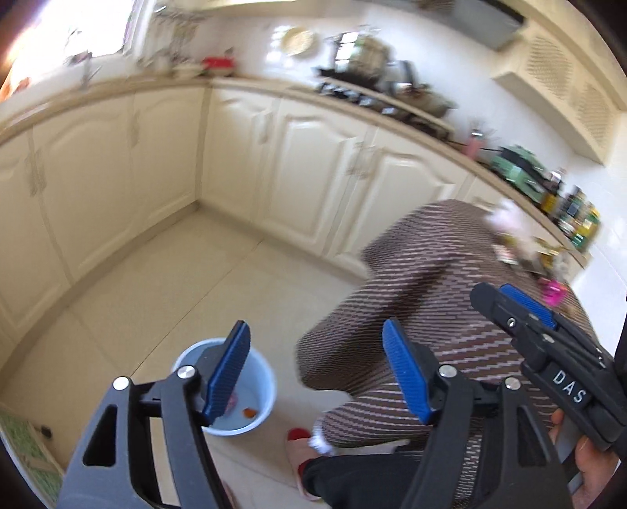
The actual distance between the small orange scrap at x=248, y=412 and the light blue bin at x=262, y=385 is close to 17.4 centimeters.
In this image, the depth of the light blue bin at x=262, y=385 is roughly 57.9 centimeters.
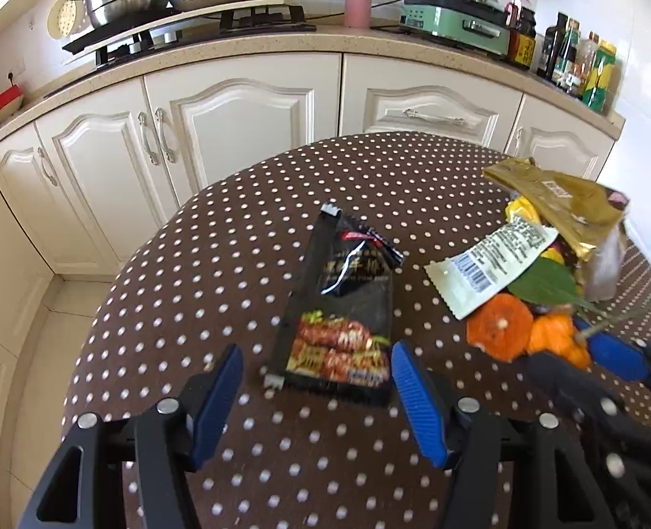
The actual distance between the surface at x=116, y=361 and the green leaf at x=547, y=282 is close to 23.5 centimeters.
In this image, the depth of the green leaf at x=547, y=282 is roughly 12.8 centimeters.
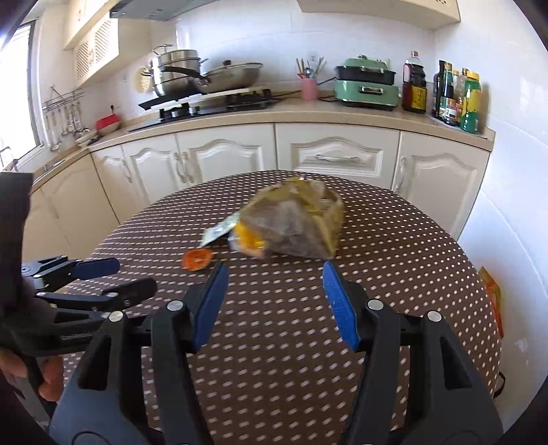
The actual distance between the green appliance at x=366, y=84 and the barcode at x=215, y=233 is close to 69.5 centimeters.
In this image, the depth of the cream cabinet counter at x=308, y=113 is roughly 59.9 centimeters.
